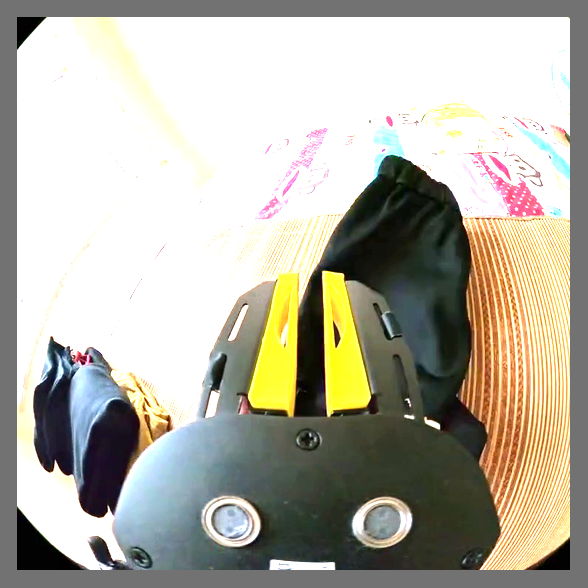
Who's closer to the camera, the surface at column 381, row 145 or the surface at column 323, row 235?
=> the surface at column 323, row 235
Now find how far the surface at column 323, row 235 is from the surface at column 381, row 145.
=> ~43.2 centimeters
